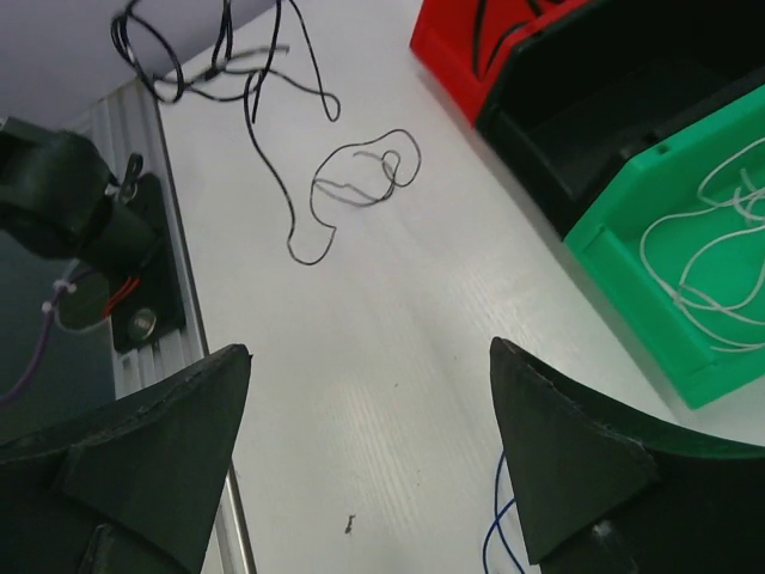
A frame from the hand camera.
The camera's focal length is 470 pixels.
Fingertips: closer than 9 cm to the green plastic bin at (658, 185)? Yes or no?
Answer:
no
